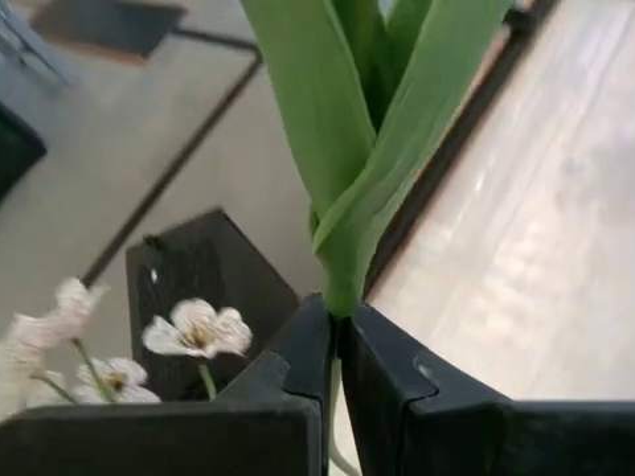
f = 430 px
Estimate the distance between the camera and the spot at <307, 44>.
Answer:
Estimated at 0.08 meters.
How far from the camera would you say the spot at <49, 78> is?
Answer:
I'd say 2.49 meters.
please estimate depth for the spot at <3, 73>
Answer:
Somewhere near 2.47 meters.
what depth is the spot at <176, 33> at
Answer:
I'd say 2.34 meters.
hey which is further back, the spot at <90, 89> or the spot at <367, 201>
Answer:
The farther one is the spot at <90, 89>.
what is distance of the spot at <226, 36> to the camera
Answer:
It's about 2.19 meters away.
